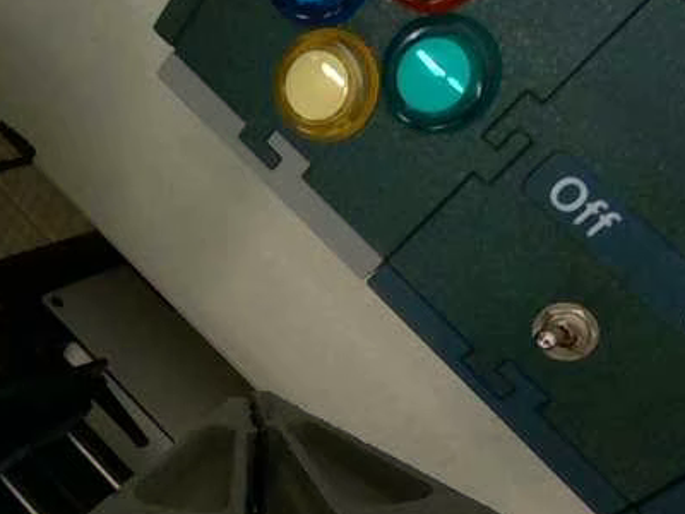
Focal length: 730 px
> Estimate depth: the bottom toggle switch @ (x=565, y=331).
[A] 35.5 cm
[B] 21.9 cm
[B] 21.9 cm
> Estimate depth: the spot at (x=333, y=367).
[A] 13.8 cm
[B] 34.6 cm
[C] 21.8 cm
[B] 34.6 cm
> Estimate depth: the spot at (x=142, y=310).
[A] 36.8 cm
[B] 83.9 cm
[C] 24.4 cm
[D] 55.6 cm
[D] 55.6 cm
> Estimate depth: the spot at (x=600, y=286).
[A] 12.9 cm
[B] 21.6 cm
[B] 21.6 cm
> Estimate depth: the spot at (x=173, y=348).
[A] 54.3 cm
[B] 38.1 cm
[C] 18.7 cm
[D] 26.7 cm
[A] 54.3 cm
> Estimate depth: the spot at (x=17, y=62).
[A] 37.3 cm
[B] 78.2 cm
[A] 37.3 cm
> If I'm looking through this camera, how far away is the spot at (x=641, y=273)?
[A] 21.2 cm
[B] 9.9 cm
[A] 21.2 cm
